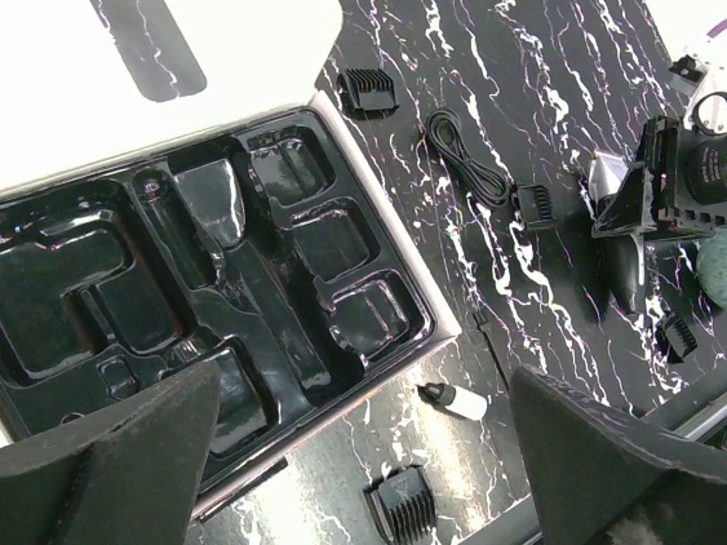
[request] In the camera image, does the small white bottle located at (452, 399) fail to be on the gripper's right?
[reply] no
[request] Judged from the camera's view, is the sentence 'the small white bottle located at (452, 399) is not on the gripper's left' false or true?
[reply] true
